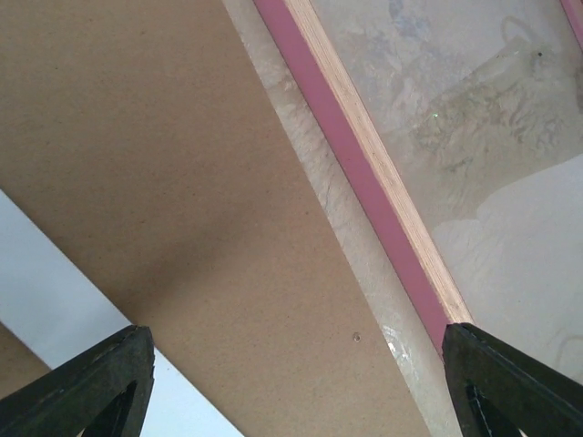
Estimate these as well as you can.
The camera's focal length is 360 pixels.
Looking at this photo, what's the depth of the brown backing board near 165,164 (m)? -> 0.143 m
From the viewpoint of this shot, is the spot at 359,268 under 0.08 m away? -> No
